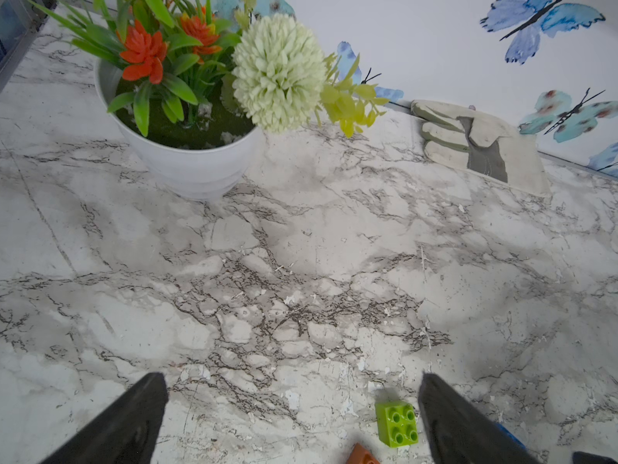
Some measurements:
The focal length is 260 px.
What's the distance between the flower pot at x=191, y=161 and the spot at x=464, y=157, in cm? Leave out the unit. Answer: 43.1
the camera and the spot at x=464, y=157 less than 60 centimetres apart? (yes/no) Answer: yes
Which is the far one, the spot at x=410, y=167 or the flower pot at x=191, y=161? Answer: spot at x=410, y=167
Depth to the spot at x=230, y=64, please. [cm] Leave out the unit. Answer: 18.9
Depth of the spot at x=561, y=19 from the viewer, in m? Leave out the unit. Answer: 0.370
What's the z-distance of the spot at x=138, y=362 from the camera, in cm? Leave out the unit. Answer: 22.2
